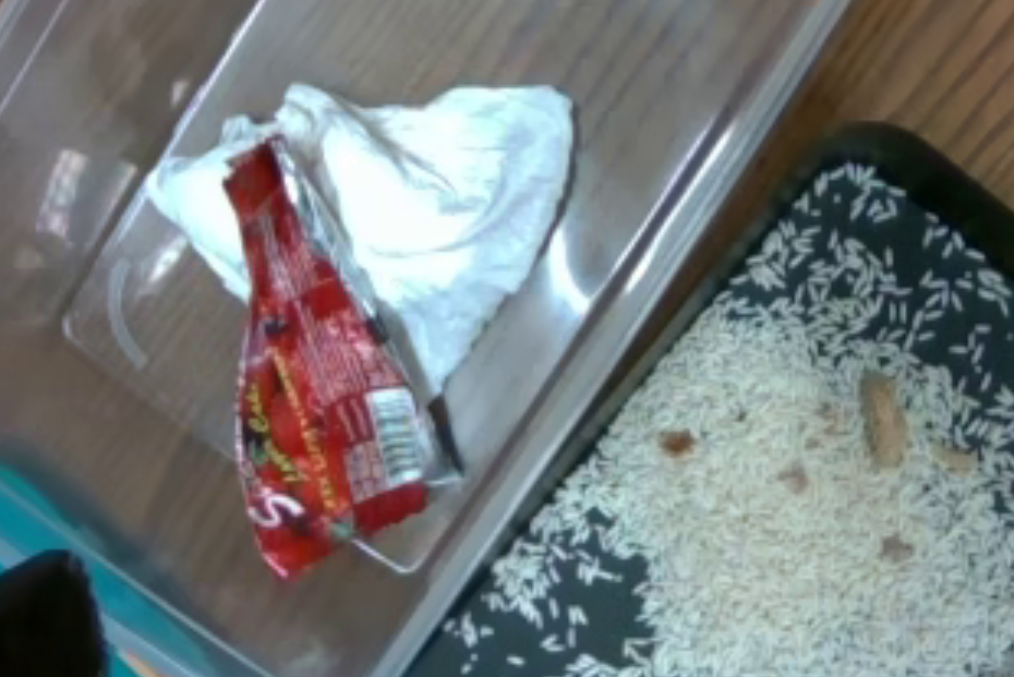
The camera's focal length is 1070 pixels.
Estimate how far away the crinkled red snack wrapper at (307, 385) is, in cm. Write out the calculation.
Real span ~ 12.5 cm
Edge pixels: (230, 175), (363, 534)
Apparent span = sqrt((363 - 230)**2 + (534 - 175)**2) = 383 px
Depth = focal length * real span / apparent span = 1070 * 12.5 / 383 = 34.9 cm
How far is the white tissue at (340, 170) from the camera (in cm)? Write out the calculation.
Real span ~ 11.3 cm
Edge pixels: (231, 121), (535, 258)
Apparent span = sqrt((535 - 231)**2 + (258 - 121)**2) = 333 px
Depth = focal length * real span / apparent span = 1070 * 11.3 / 333 = 36.3 cm
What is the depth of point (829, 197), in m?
0.35
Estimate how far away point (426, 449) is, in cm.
35.3
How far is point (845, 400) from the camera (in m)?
0.35
